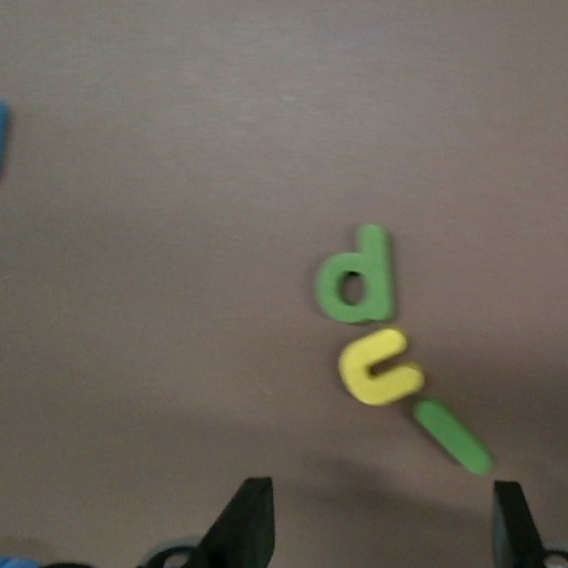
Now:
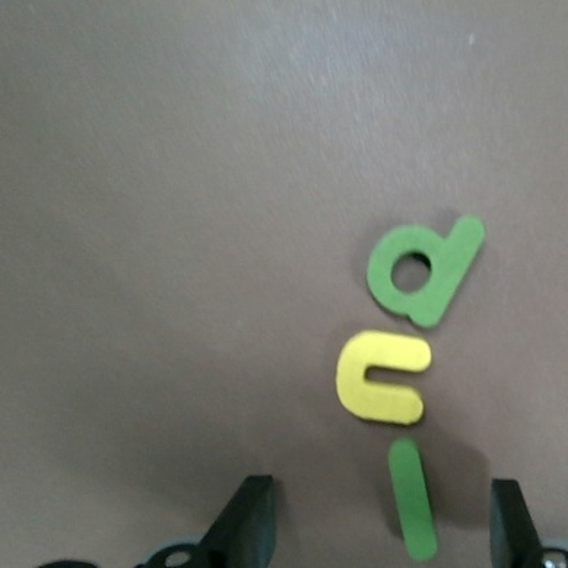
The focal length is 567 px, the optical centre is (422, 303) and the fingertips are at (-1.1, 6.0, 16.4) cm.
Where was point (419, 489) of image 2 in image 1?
[455, 427]
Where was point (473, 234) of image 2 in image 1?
[375, 236]
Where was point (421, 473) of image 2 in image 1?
[446, 417]
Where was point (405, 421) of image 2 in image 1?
[415, 390]
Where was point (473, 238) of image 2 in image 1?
[377, 239]
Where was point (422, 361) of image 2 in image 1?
[401, 343]
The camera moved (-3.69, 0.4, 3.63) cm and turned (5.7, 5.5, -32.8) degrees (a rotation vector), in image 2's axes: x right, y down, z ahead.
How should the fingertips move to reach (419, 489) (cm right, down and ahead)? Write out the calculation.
Match in image 1: (455, 427)
Lens distortion: small
Corrected for the turn = (455, 427) rotated by (-5.7, -5.5, 32.8) degrees = (313, 468)
Disparity in x = 313 - 419 = -106 px
Pixels from centre = 313 - 422 = -109 px
Depth = (focal length * move right - pixels from centre * move ahead) / disparity = (567 * (-3.69) - (-109) * 3.63) / (-106) = (-2092.23 - (-395.67)) / (-106) = -1696.56 / (-106) = 16.0 cm
Right of the camera = (x - centre x) * depth / focal length = (419 - 422) * 16.0 / 567 = -0.1 cm
Down from the camera = (y - centre y) * depth / focal length = (489 - 303) * 16.0 / 567 = 5.2 cm
From the fingertips = (right, down, depth) - fingertips = (-0.1, 5.2, 16.0) - (-1.1, 6.0, 16.4) = (1.0, -0.8, -0.4) cm
Would the fingertips close on that exact spot? yes
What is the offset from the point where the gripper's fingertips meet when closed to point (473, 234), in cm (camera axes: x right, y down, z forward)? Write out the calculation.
Match in image 1: (375, 236)
Lens distortion: small
Corrected for the turn = (375, 236) rotated by (-5.7, -5.5, 32.8) degrees = (352, 259)
Disparity in x = 352 - 473 = -121 px
Pixels from centre = 352 - 422 = -70 px
Depth = (focal length * move right - pixels from centre * move ahead) / disparity = (567 * (-3.69) - (-70) * 3.63) / (-121) = (-2092.23 - (-254.1)) / (-121) = -1838.13 / (-121) = 15.2 cm
Right of the camera = (x - centre x) * depth / focal length = (473 - 422) * 15.2 / 567 = 1.4 cm
Down from the camera = (y - centre y) * depth / focal length = (234 - 303) * 15.2 / 567 = -1.8 cm
From the fingertips = (right, down, depth) - fingertips = (1.4, -1.8, 15.2) - (-1.1, 6.0, 16.4) = (2.5, -7.8, -1.2) cm
Would the fingertips close on that exact spot? no
